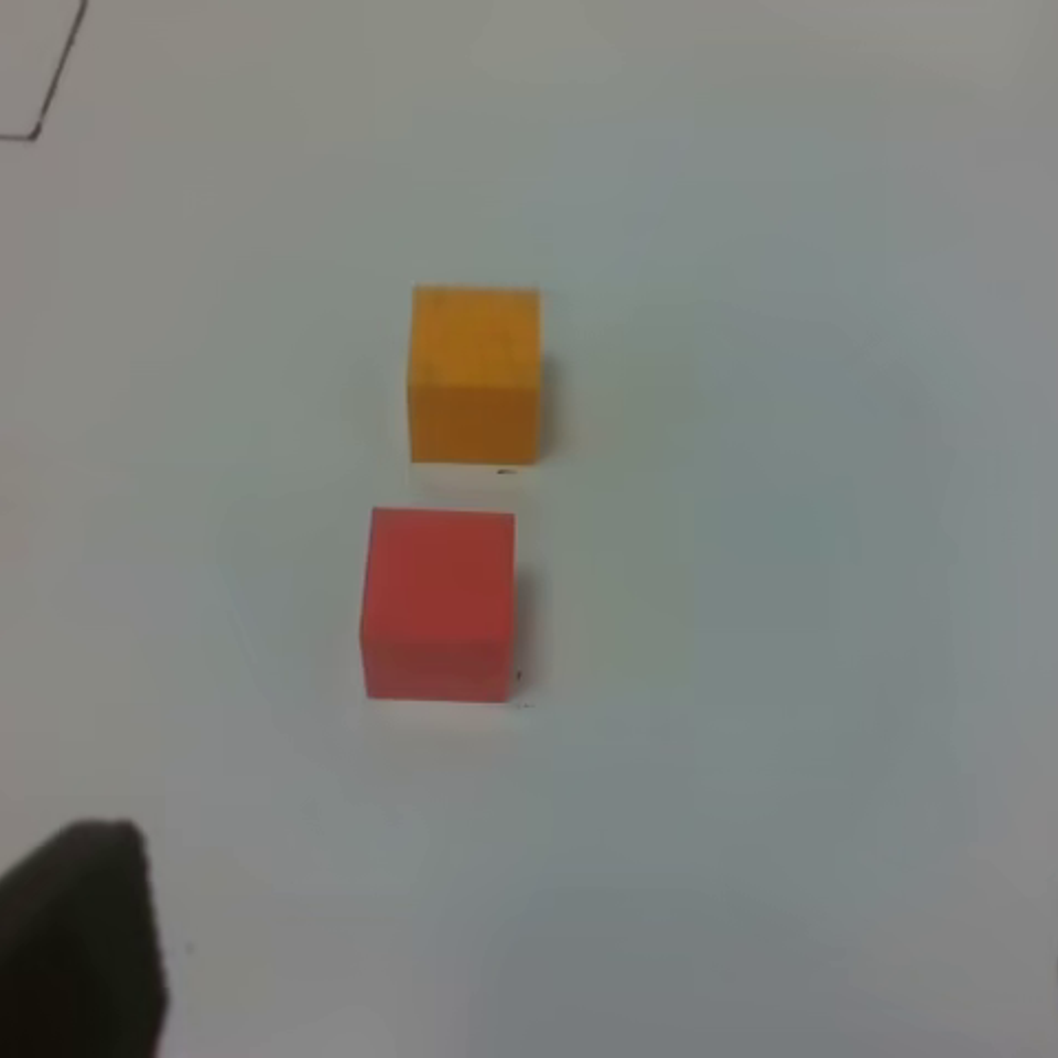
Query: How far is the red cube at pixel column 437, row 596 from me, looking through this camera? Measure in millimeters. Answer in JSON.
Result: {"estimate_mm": 363}
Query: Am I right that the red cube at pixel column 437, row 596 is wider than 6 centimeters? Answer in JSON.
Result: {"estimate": false}
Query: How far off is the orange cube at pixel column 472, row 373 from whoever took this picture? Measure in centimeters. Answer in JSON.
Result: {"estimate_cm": 41.0}
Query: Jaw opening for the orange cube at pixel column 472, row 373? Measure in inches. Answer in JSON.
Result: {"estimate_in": 1.6}
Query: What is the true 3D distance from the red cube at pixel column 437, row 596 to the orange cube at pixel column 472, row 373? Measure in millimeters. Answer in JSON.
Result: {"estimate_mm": 81}
